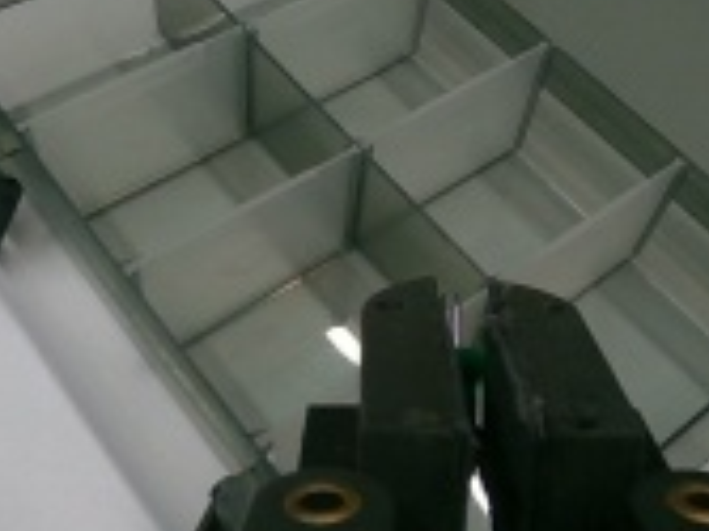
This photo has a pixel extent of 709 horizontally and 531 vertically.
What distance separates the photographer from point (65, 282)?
242 mm

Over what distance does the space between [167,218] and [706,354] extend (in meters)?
0.149

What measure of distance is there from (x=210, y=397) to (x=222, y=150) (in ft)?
0.350

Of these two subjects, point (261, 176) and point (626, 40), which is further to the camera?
point (626, 40)

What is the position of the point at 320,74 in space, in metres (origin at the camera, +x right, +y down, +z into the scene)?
(-0.010, -0.056, 0.273)

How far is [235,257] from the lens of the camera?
8.60 inches

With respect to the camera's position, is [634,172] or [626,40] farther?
[626,40]

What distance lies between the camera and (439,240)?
21.0 centimetres

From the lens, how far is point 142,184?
0.842 feet

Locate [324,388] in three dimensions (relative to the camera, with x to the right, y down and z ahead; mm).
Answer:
(-7, 31, 228)

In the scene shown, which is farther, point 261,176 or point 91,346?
point 261,176

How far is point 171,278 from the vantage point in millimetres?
207

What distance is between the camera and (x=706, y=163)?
27.7cm

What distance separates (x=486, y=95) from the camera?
9.54 inches

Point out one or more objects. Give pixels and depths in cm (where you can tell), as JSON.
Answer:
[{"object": "tiny green pushpin", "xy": [469, 358]}, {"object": "open organizer box", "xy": [379, 159], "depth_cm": 23.0}]

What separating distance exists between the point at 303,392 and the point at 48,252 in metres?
0.079

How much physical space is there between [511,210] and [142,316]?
11.8 cm

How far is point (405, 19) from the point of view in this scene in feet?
0.920
